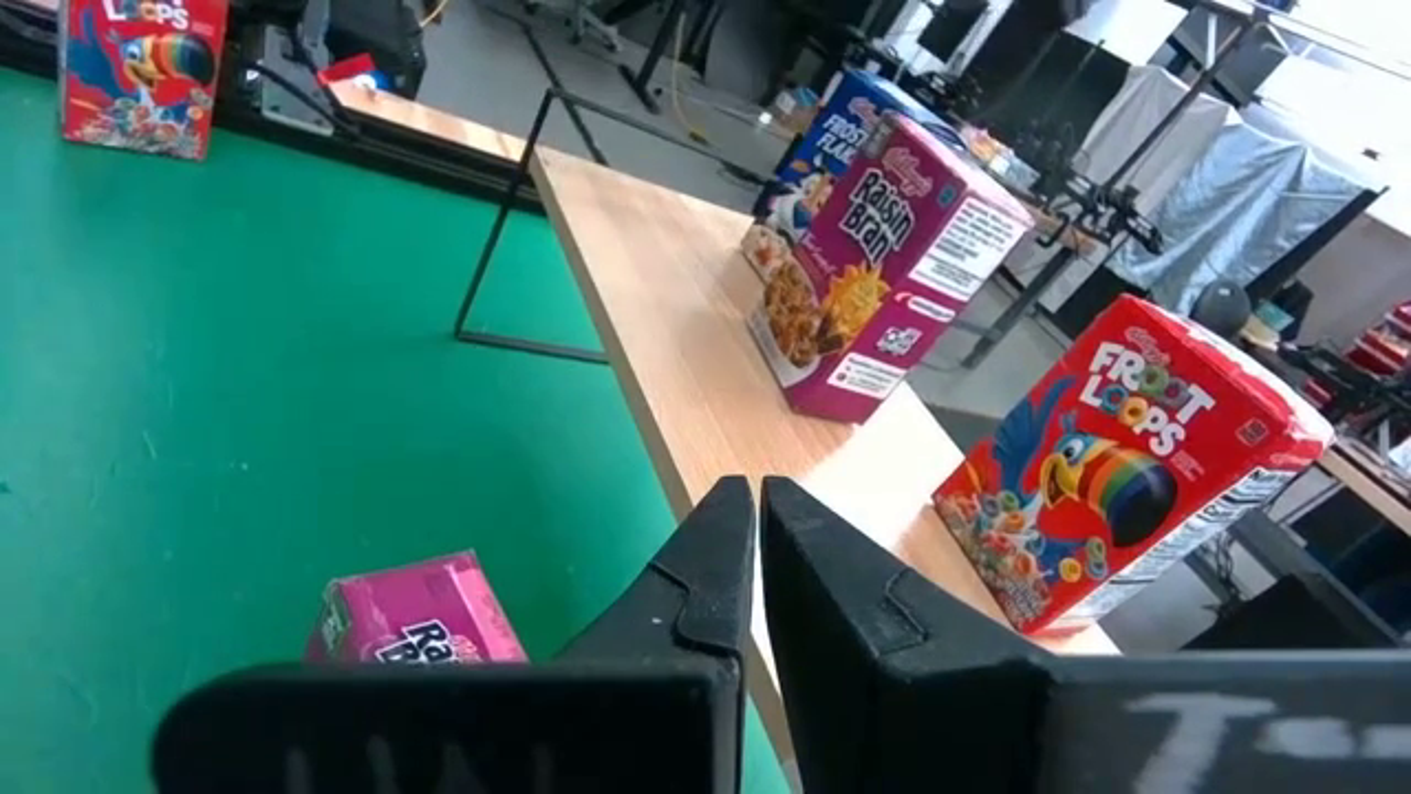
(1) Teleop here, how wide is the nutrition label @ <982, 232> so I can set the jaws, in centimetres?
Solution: Around 3.8 centimetres across.
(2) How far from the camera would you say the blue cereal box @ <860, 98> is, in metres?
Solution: Approximately 0.381 metres.
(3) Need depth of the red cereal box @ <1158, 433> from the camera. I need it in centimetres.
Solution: Close to 24.8 centimetres.
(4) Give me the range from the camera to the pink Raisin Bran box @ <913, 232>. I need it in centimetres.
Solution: Its depth is about 29.4 centimetres.
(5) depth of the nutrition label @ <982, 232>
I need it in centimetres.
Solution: I'd say 28.9 centimetres.
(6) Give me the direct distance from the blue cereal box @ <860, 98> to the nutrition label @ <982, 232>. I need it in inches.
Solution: They're about 5.2 inches apart.
